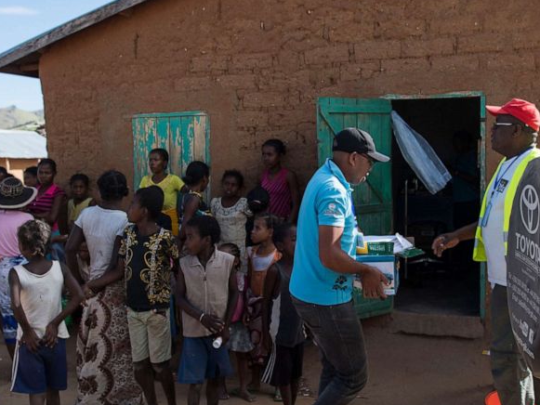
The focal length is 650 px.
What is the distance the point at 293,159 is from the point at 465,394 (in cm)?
271

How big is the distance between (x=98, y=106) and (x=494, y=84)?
14.4 feet

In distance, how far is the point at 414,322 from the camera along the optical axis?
19.8 feet

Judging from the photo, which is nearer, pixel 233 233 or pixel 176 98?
pixel 233 233

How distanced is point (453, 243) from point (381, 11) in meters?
2.92

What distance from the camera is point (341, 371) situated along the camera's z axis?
3266 millimetres

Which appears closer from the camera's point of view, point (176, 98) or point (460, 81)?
point (460, 81)

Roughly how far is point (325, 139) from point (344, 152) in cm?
243

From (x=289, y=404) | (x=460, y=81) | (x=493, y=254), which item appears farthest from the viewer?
(x=460, y=81)

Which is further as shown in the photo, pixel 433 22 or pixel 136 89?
pixel 136 89

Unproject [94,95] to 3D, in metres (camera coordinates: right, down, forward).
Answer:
(-1.98, -1.22, 7.53)

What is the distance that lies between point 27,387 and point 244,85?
3.66 metres

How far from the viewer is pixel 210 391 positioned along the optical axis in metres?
4.21

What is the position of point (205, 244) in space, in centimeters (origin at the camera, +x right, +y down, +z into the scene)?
(-39, 26, 407)

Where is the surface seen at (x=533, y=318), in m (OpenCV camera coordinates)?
(0.96, 0.42, 2.30)

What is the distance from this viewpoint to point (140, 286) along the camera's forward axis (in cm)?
418

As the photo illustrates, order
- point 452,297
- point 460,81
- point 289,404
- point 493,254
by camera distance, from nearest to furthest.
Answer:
point 493,254, point 289,404, point 460,81, point 452,297

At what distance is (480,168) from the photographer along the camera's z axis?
5632 millimetres

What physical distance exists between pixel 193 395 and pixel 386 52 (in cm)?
356

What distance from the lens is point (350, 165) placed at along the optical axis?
10.8 feet

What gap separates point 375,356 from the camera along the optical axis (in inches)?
229

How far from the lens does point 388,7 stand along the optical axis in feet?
19.5

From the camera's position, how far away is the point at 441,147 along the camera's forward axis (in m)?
10.1
